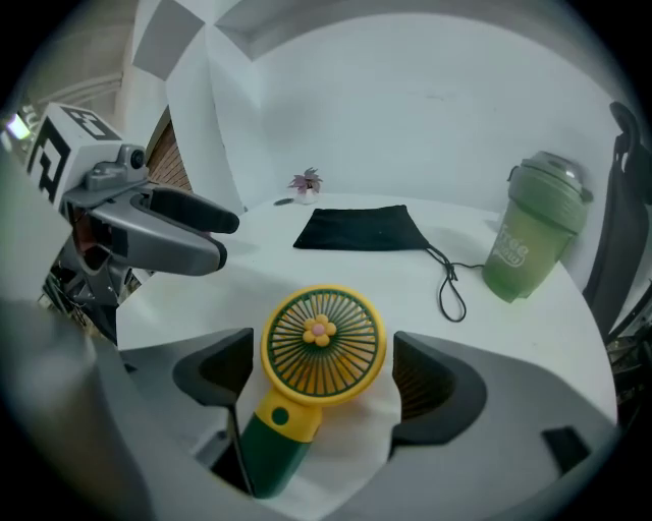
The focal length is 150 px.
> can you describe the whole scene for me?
a wrist camera looks over a white table, with a yellow and green handheld fan between the gripper's dark fingers. behind it are a black drawstring pouch, a green shaker-style bottle and a small pot with a purplish plant. another gripper with a black and white marker cube is on the left, and a dark chair is on the right.
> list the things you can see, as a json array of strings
["yellow and green handheld fan", "black drawstring pouch", "green bottle", "small potted plant", "white table", "gripper with a marker cube", "dark gripper fingers", "dark chair"]
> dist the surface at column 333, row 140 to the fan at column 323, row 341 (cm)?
54.8 centimetres
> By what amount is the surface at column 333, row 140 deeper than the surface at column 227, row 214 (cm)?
28.3 centimetres
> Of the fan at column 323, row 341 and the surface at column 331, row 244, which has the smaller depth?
the fan at column 323, row 341
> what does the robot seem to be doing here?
it looks like the gripper is picking up or holding a small handheld item at a white table.
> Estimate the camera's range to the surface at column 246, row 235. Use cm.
30.5 centimetres
